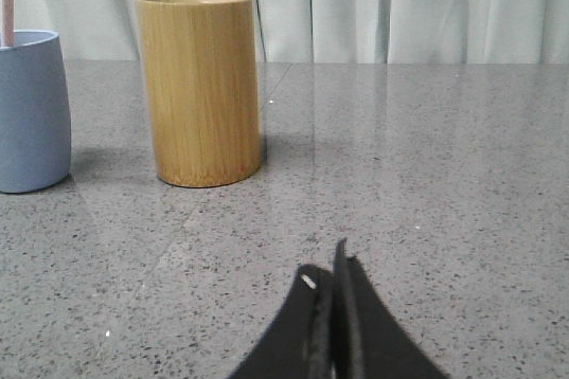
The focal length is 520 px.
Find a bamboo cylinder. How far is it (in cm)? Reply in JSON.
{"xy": [198, 55], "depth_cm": 34.4}
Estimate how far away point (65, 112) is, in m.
0.383
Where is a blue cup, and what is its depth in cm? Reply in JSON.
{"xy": [25, 89], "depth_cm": 34.6}
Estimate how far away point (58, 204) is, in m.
0.361
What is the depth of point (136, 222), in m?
0.336
